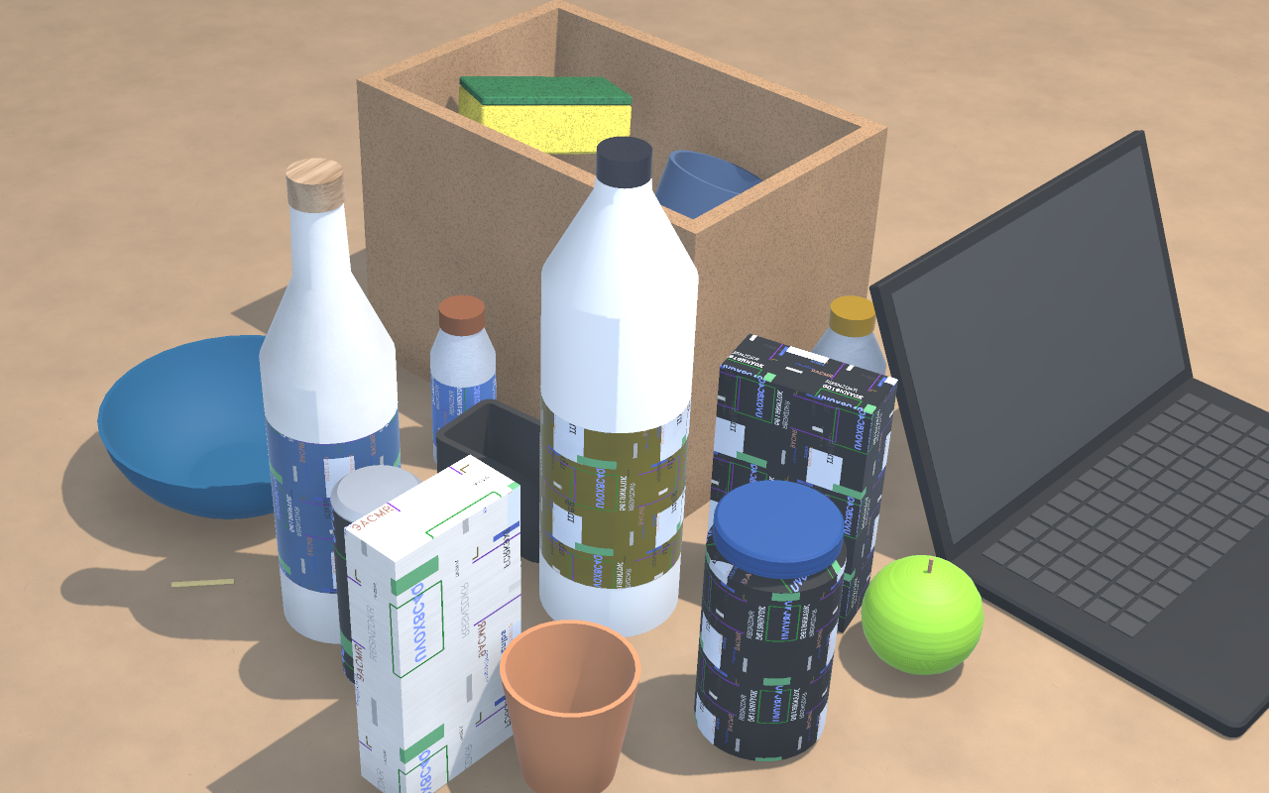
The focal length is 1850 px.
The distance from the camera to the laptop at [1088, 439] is 4.2 ft.
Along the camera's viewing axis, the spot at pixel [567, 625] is 3.4 ft out.
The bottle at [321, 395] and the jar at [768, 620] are 0.9 ft apart.
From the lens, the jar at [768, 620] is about 3.2 ft away.
